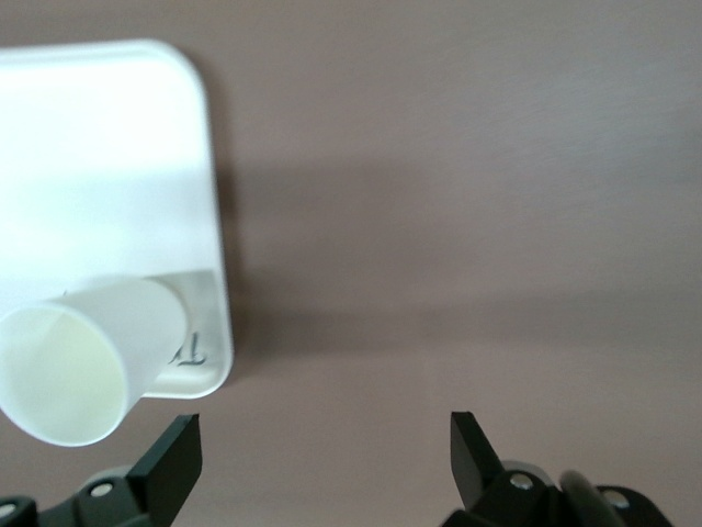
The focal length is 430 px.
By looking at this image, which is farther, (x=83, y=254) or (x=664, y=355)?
(x=83, y=254)

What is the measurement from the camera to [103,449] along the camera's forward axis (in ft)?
1.057

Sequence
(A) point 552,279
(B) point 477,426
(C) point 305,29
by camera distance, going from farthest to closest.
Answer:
(A) point 552,279 → (C) point 305,29 → (B) point 477,426

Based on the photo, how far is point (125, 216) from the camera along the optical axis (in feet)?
0.881

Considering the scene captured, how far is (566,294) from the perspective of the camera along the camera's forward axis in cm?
25.6

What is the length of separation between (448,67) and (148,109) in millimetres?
175

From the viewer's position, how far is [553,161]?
0.238m

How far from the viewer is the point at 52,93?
0.253 m

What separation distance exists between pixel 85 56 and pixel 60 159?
0.213 feet

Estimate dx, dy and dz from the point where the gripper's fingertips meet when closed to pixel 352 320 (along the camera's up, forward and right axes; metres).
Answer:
(0.025, 0.110, 0.010)

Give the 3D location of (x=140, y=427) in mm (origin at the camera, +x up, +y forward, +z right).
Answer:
(-121, 313, -158)

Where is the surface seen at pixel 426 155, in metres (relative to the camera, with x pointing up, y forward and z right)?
(0.063, 0.244, 0.042)

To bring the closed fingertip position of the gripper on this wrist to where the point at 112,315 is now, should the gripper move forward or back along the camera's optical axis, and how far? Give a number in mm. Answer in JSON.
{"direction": "forward", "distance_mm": 49}

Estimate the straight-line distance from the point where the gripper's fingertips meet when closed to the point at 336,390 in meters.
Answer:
0.127

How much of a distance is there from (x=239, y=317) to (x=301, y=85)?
150mm

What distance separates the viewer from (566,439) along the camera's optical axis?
0.280m

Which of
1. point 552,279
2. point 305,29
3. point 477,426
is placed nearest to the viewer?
point 477,426

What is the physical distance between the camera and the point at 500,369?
27.2cm

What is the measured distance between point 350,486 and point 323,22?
30.5 cm

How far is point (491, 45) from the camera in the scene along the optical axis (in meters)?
0.227

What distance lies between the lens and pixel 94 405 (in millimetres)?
228

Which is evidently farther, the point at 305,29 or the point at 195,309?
the point at 195,309

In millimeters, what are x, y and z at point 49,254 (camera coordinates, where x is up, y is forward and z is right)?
(7, 282, -203)

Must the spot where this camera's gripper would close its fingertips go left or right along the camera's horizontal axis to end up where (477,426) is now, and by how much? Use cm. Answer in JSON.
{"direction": "right", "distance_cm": 5.0}

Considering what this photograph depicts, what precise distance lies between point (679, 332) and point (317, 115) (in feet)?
0.828

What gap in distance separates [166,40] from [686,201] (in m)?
0.309
